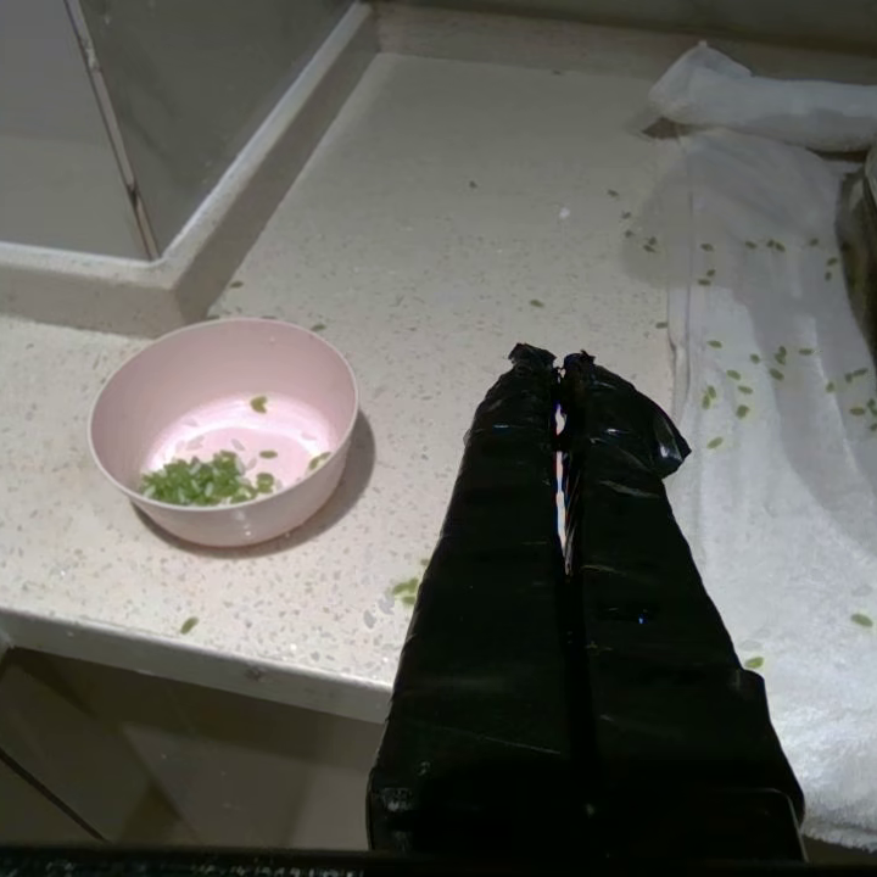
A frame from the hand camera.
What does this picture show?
A black gripper reaches over a speckled counter with a pink bowl of chopped greens and a white cloth dotted with green bits.

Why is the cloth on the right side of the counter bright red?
It isn't red; it's white.

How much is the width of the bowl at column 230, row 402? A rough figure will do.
Around 118 millimeters.

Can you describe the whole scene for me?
A pale speckled countertop holds a round pink container with a small heap of chopped green pieces inside. More green bits are scattered over the counter and a white cloth on the right. A black gripper wrapped in shiny material reaches in from the bottom.

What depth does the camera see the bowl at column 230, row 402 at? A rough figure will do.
Around 414 millimeters.

